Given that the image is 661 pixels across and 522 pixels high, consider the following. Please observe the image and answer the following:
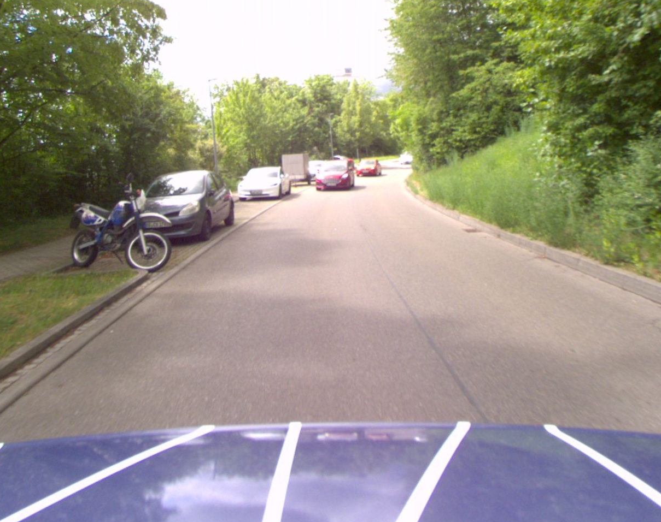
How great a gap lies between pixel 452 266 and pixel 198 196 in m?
6.29

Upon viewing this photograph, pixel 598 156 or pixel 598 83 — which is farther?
pixel 598 156

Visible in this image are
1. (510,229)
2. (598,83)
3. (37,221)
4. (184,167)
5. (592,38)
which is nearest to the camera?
(592,38)

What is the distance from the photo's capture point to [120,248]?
7.61 metres

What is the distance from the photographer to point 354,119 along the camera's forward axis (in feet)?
168

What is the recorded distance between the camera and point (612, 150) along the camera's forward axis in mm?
7646

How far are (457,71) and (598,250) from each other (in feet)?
65.2

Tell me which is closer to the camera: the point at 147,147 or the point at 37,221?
the point at 37,221

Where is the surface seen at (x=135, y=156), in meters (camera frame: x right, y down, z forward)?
(-7.31, -3.86, 17.77)

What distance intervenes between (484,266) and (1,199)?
12.1 metres

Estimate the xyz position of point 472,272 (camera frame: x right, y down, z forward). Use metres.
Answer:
(2.13, 0.13, 7.87)

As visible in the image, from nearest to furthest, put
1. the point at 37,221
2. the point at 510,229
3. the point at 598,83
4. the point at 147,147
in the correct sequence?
the point at 598,83 < the point at 510,229 < the point at 37,221 < the point at 147,147

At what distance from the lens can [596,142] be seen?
7403 millimetres

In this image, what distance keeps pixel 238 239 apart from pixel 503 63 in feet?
61.5

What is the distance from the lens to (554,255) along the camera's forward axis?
799cm

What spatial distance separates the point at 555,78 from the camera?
330 inches

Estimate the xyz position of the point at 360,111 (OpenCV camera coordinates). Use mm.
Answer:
(3052, -15918, 51218)

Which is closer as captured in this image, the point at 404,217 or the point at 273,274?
the point at 273,274

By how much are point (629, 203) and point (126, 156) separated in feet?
51.7

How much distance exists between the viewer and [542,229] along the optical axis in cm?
793

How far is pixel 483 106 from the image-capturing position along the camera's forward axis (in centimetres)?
2312

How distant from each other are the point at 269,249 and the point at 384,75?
3214cm

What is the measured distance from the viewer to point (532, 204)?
8667 mm
